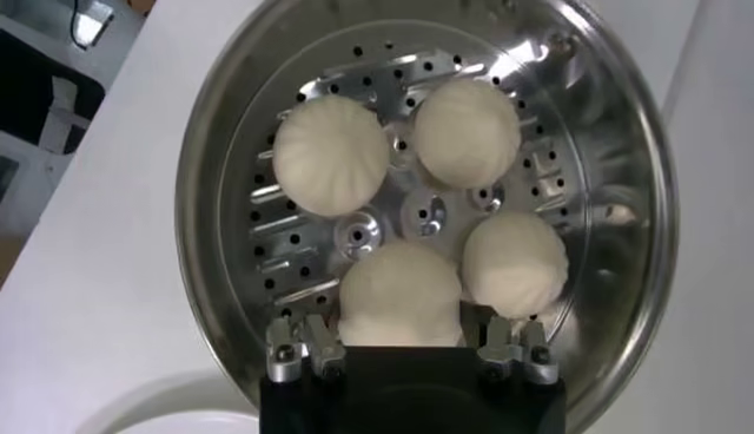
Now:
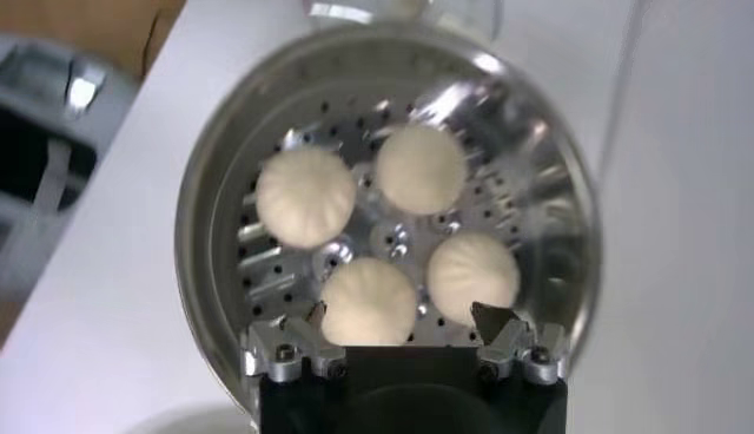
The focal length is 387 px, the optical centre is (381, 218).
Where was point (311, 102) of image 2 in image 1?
[341, 44]
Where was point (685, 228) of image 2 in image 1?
[739, 219]
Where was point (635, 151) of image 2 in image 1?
[694, 130]
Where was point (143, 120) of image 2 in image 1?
[148, 57]
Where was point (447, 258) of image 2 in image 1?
[489, 241]
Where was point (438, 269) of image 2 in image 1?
[479, 252]
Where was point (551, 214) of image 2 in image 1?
[611, 197]
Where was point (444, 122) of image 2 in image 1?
[495, 80]
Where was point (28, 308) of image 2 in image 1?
[24, 257]
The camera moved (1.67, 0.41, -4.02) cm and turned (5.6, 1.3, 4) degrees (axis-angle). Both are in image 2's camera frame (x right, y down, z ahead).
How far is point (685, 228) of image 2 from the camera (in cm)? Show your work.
In image 1: (739, 219)
Lens distortion: small
Without the rotation = (739, 219) rotated by (-5.6, -1.3, -4) degrees = (724, 232)
Disparity in x = 724 − 685 = 39 px
Pixels from centre = 724 − 381 = 343 px
Depth = (focal length × move right − pixels from centre × move ahead) / disparity = (387 × 1.67 − 343 × (-4.02)) / 39 = (646.29 − (-1378.86)) / 39 = 2025.15 / 39 = 51.9 cm
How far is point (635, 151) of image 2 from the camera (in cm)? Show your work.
In image 1: (694, 130)
Lens distortion: small
Without the rotation = (694, 130) rotated by (-5.6, -1.3, -4) degrees = (669, 150)
Disparity in x = 669 − 635 = 34 px
Pixels from centre = 669 − 381 = 288 px
Depth = (focal length × move right − pixels from centre × move ahead) / disparity = (387 × 1.67 − 288 × (-4.02)) / 34 = (646.29 − (-1157.76)) / 34 = 1804.05 / 34 = 53.1 cm
